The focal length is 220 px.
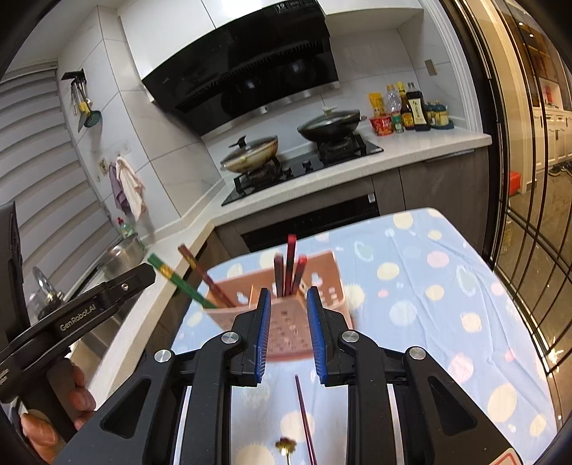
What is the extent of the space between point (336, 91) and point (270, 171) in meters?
0.64

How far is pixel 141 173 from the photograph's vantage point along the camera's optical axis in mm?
807

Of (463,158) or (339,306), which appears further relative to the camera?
(463,158)

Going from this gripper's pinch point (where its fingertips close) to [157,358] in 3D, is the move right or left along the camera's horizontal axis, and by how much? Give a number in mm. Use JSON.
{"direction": "left", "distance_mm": 48}

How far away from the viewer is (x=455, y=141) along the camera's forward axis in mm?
642

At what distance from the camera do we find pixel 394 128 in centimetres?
99.7

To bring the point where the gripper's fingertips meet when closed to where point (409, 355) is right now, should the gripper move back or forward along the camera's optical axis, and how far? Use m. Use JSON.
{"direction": "back", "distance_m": 0.066}

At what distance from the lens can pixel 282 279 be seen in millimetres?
218

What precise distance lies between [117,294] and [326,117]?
3.440 feet

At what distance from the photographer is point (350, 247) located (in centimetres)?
49.5

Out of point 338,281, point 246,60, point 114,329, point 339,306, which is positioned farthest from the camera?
point 246,60

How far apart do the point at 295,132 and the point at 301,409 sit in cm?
131.6

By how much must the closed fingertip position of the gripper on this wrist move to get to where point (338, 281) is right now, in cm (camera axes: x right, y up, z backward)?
(6.7, -1.8, -15.6)

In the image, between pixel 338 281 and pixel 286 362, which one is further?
pixel 286 362

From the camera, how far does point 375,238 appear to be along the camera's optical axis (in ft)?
1.59

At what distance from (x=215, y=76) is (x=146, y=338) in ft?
3.52

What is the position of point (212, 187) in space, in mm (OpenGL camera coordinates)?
(-448, 316, -1248)

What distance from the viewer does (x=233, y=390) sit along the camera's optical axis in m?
0.30

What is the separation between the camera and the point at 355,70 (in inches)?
38.41

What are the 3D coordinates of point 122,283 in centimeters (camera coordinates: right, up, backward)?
(-11.8, -3.1, -12.5)

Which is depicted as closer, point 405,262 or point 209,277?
point 209,277

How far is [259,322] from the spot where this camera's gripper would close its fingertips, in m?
0.04

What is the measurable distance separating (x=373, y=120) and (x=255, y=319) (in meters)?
1.24

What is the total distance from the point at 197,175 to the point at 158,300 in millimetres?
820

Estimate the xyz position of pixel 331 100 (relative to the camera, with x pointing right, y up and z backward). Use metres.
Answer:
(0.259, 0.822, -1.096)

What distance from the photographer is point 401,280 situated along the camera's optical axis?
0.36 meters

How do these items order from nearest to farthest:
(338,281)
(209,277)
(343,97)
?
1. (338,281)
2. (209,277)
3. (343,97)
